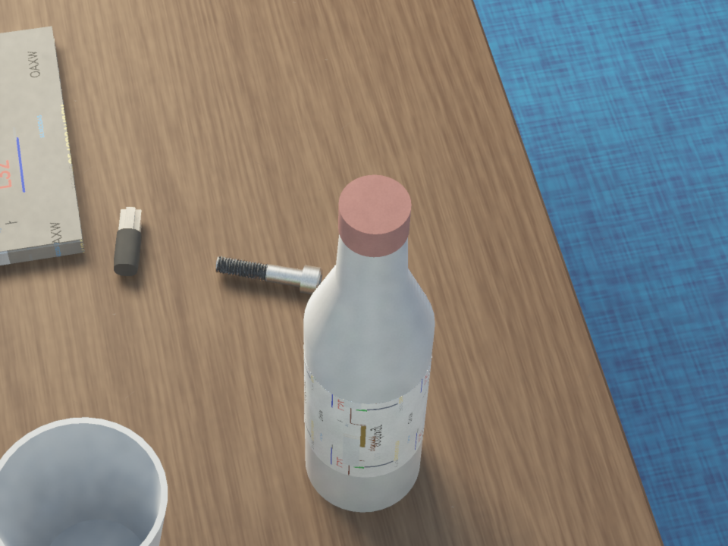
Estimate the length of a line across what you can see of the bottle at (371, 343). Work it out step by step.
True span ≈ 5.8 cm
Edges: (304, 337), (431, 349)
Apparent span = sqrt((431 - 304)^2 + (349 - 337)^2) = 128 px
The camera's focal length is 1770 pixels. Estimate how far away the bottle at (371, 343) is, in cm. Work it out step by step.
Depth = focal length * true span / apparent span = 1770 * 5.8 / 128 = 80.2 cm
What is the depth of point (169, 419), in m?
0.933
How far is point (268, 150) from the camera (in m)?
1.031
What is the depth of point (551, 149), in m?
2.103
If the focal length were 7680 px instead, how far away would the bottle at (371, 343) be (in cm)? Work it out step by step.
Depth = focal length * true span / apparent span = 7680 * 5.8 / 128 = 348.0 cm
